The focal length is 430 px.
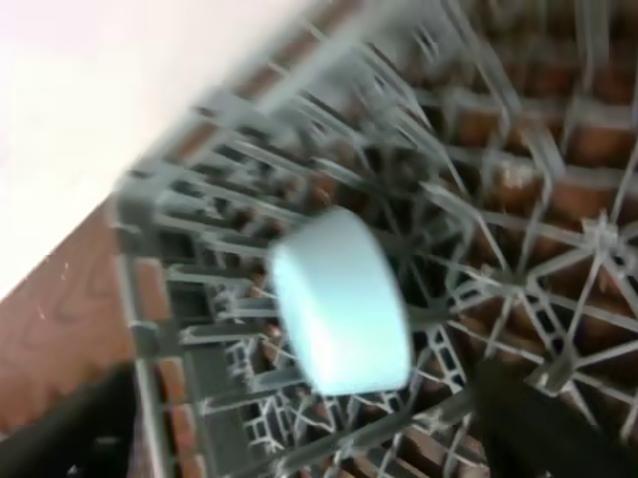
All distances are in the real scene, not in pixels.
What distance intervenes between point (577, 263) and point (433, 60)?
17.6 centimetres

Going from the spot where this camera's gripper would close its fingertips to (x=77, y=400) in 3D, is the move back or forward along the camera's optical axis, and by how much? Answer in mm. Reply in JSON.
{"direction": "back", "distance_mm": 23}

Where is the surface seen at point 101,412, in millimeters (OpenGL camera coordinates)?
(-39, -31, -76)

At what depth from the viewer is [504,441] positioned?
0.083 meters

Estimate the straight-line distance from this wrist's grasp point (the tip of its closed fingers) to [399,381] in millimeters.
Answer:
157

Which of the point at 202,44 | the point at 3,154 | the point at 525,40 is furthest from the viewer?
the point at 3,154

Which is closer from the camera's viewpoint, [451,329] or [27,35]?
[451,329]

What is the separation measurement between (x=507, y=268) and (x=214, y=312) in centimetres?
26.8

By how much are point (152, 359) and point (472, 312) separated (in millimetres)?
249

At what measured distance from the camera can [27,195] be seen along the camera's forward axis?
0.525 meters

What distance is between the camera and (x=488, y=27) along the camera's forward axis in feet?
0.991

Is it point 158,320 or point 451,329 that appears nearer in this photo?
point 451,329

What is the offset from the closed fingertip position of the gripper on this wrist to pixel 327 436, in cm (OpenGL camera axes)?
(0.9, -11.7, -23.6)

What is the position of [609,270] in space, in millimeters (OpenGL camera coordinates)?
(163, -18, -245)

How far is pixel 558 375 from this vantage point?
250mm

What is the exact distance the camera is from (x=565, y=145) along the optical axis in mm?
268

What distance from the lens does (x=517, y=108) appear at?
0.936 feet

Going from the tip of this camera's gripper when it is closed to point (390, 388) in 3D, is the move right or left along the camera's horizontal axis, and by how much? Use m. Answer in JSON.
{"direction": "right", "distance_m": 0.043}

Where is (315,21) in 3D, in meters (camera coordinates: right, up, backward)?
(-0.003, 0.154, -0.303)

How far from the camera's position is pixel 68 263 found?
62.6 cm

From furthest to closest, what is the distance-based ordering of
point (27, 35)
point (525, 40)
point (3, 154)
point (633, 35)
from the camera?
point (3, 154), point (27, 35), point (525, 40), point (633, 35)

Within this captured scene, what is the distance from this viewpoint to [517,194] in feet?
0.929

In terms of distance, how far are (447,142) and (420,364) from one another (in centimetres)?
15.8

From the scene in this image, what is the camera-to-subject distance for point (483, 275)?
0.921 ft

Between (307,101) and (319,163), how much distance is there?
5.2cm

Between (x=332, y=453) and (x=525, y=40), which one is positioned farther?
(x=332, y=453)

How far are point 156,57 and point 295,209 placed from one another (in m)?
0.205
